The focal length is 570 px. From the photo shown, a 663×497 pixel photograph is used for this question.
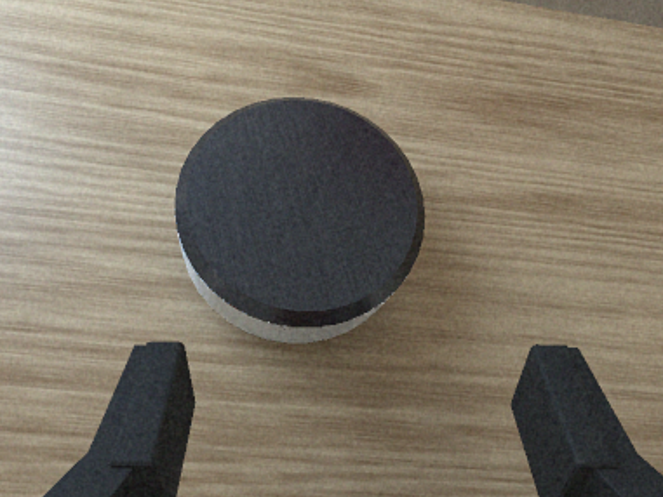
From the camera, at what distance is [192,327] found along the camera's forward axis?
20.4 cm

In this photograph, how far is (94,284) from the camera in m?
0.203

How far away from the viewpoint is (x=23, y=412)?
0.611 feet

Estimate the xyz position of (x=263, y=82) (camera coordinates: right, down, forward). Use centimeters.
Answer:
(-2.9, -7.2, 24.3)

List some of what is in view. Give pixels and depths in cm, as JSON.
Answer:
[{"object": "can", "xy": [298, 218], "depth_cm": 18.6}]

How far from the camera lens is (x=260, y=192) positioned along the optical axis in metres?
0.187

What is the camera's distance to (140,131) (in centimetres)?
22.6

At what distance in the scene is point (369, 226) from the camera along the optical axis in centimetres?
18.9

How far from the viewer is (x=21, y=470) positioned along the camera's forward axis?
0.593 feet

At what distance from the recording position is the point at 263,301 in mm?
175

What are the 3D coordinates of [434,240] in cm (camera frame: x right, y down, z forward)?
(4.1, -0.3, 23.1)
